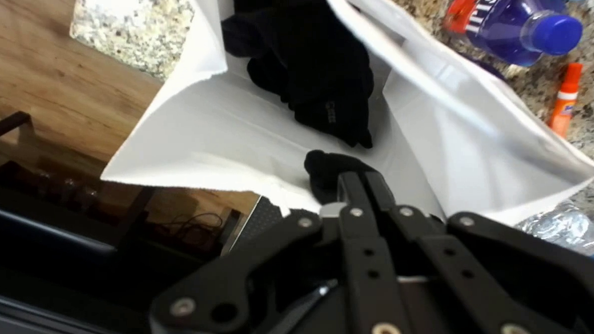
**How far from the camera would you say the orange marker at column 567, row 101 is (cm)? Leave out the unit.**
36.9

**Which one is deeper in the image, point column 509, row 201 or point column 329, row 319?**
point column 509, row 201

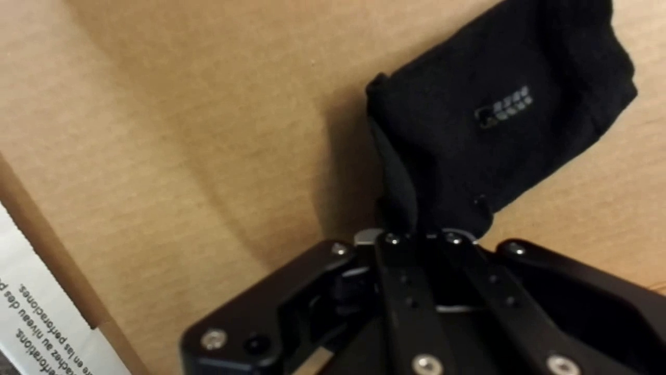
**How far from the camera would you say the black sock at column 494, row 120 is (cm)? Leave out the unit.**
15.3

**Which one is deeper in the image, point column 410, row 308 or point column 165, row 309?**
point column 165, row 309

